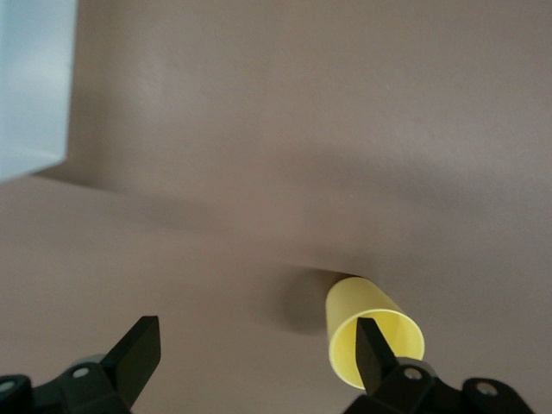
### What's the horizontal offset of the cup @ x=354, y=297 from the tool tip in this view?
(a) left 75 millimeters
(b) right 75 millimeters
b

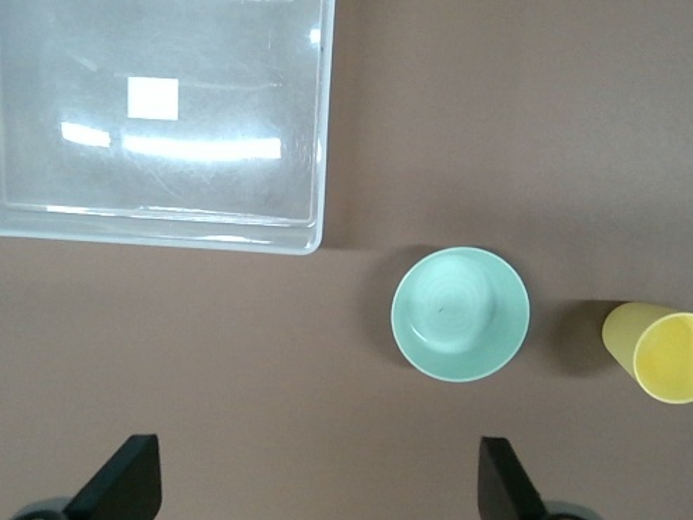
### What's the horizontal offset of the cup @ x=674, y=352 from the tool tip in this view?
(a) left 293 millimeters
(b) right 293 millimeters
b

